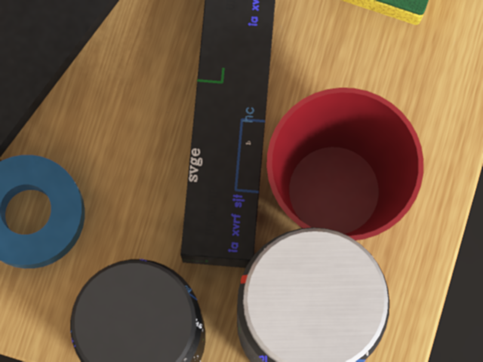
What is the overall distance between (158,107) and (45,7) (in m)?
0.097

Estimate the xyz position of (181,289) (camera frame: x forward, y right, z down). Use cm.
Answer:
(67.7, -3.2, 5.8)

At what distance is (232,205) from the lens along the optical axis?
773 mm

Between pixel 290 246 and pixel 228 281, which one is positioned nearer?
pixel 290 246

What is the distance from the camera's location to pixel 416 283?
0.804 m

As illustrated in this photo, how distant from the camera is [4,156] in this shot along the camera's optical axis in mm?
818

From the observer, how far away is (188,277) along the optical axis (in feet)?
2.637

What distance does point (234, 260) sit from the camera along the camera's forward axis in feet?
2.534

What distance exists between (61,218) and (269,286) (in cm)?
19.3

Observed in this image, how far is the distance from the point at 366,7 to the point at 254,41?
8.9 cm

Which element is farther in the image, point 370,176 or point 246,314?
point 370,176

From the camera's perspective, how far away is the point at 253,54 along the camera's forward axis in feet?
2.597

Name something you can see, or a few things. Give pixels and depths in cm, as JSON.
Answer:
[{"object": "cup", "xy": [346, 163], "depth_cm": 81.4}, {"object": "jar", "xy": [312, 299], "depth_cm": 64.7}]

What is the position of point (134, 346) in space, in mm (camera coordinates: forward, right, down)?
(671, -57, 88)

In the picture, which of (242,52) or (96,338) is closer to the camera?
(96,338)

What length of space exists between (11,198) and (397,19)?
27.8 cm

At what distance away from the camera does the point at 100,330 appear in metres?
0.672

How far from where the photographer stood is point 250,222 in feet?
2.531
